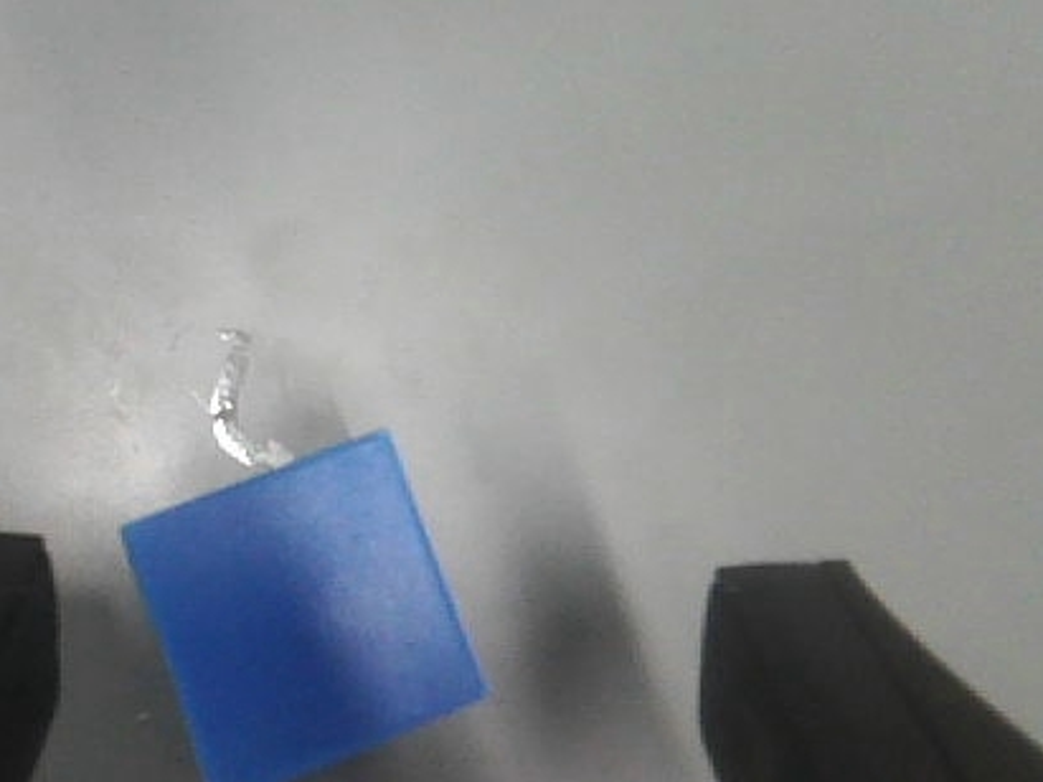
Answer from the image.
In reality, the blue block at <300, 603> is 0.034 meters wide.
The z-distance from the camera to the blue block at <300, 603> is 0.152 meters.
